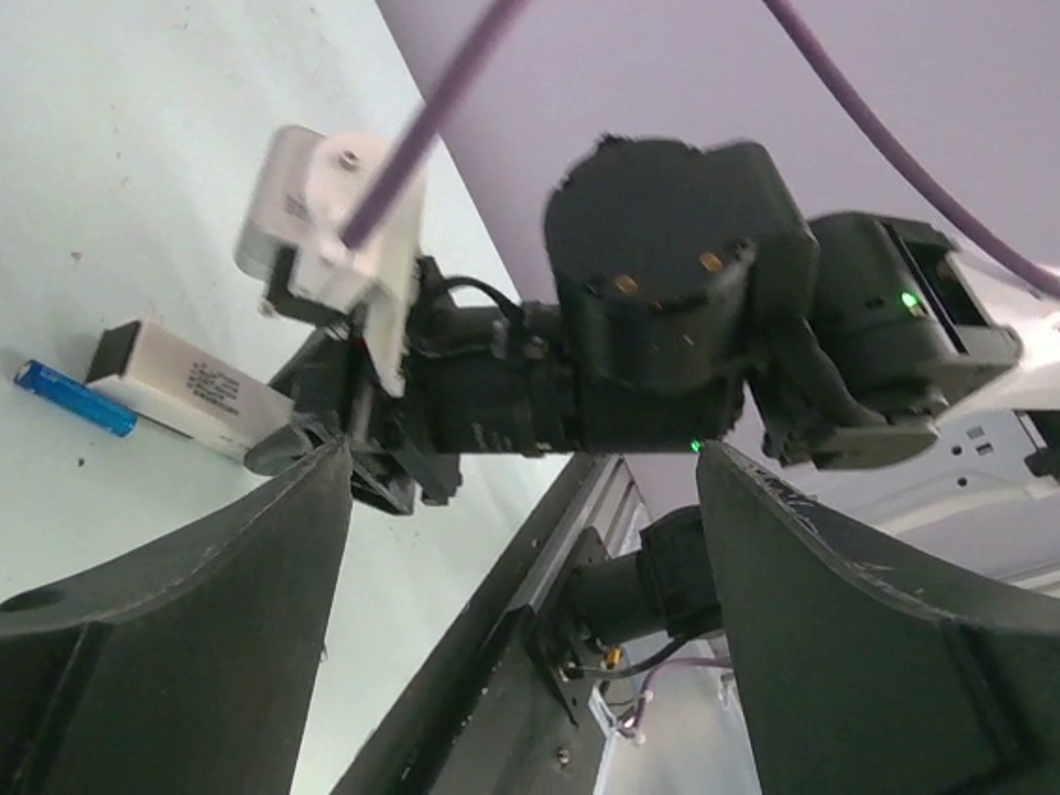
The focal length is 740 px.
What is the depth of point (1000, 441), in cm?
41.7
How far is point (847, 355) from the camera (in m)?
0.240
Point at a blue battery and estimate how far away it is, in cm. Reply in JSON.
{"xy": [47, 383], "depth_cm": 26.2}
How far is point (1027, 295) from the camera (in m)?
0.290
